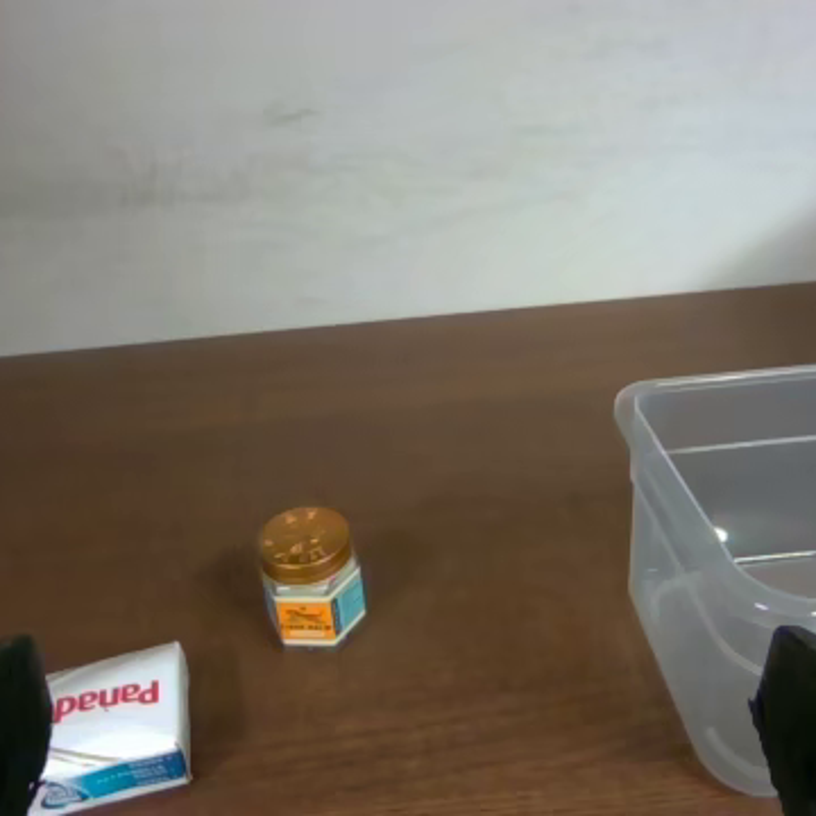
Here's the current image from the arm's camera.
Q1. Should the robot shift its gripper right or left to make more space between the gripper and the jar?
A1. right

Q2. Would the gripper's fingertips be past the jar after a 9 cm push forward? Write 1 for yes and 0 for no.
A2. 0

